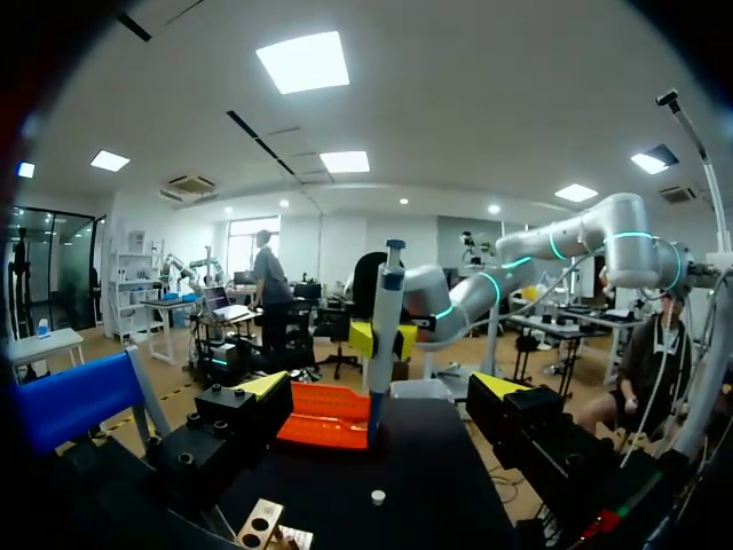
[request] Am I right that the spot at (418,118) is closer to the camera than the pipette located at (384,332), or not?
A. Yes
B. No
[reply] B
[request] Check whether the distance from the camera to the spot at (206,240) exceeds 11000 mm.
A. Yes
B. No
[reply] B
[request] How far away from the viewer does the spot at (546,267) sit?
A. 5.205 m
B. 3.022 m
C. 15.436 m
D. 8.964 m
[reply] A
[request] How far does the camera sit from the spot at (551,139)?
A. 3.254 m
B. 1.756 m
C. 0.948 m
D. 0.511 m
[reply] B
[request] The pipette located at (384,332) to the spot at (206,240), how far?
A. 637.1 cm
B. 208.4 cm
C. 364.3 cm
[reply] A
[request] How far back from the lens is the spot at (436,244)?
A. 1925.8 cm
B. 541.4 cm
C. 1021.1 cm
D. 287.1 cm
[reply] B
